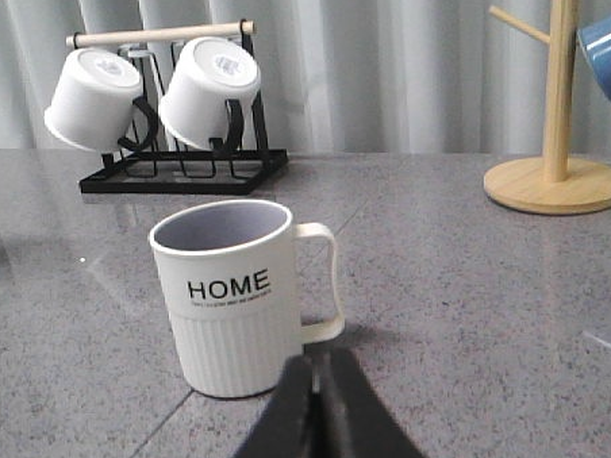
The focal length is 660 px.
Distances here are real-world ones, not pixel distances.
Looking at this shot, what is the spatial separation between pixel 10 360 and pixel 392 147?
0.55 m

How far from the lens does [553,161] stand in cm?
62.6

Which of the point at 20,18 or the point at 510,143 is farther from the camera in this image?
the point at 20,18

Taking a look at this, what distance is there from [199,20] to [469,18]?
1.178 feet

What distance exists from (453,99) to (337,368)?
2.469 ft

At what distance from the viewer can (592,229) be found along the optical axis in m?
0.56

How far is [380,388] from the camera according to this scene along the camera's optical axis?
15.30 inches

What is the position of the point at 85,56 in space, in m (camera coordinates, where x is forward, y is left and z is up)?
(0.730, 0.240, 0.189)

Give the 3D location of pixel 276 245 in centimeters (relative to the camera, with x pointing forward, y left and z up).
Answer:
(36.5, 1.6, -0.9)

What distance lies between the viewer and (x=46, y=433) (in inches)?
15.18

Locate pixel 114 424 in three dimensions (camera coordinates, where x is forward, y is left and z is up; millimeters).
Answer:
(385, 109, -112)

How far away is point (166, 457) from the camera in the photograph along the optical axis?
1.164 ft

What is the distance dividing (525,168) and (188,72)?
1.153 ft

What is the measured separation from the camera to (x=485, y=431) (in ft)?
1.14

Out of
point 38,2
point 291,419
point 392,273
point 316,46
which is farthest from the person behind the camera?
point 38,2

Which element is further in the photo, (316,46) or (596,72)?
(316,46)

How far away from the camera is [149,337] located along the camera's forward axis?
47.3 centimetres

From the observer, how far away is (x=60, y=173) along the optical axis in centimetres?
88.6

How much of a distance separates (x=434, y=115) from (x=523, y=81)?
0.362 ft

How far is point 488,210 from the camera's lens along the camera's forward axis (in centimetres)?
62.0

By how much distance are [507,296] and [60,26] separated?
79.4 cm

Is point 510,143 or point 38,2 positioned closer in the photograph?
point 510,143

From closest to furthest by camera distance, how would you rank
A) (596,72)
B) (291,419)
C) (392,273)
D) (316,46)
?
(291,419) → (392,273) → (596,72) → (316,46)
